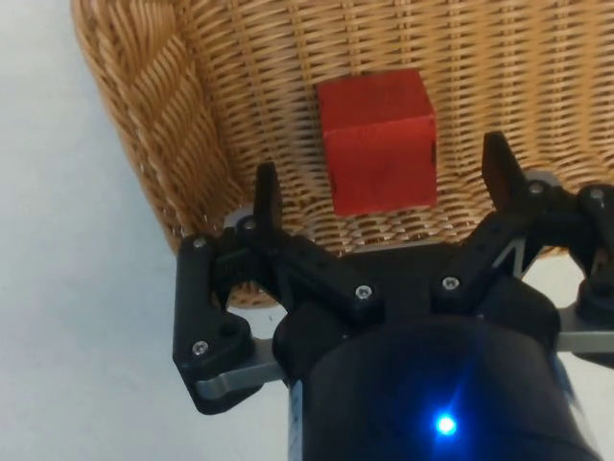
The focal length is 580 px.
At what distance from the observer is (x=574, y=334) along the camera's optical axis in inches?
5.63

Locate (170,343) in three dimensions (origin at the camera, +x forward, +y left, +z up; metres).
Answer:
(0.439, 0.104, -0.077)

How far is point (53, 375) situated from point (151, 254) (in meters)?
0.15

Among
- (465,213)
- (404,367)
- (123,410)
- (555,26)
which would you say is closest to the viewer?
(404,367)

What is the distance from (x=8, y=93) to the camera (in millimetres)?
314

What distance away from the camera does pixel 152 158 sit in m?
0.26

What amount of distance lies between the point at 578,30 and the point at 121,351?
366 mm

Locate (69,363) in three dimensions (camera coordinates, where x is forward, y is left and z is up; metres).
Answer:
(0.450, 0.183, -0.094)

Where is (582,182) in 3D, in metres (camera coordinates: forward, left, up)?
(0.326, -0.151, 0.032)

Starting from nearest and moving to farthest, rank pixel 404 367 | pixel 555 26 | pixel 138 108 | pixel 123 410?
pixel 404 367 < pixel 138 108 < pixel 555 26 < pixel 123 410

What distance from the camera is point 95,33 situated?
9.05 inches

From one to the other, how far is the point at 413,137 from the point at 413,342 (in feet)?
0.53

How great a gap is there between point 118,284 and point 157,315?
0.04m

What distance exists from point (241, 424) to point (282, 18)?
351 millimetres

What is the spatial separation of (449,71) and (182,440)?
1.271 feet

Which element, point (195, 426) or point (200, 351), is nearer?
point (200, 351)

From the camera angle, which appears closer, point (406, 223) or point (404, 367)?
point (404, 367)

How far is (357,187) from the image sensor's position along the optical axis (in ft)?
0.91

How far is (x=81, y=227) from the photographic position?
370mm

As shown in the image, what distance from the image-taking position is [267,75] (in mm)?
294

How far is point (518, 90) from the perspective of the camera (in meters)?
0.31

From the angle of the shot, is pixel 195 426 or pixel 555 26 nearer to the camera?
pixel 555 26

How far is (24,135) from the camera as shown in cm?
32.9
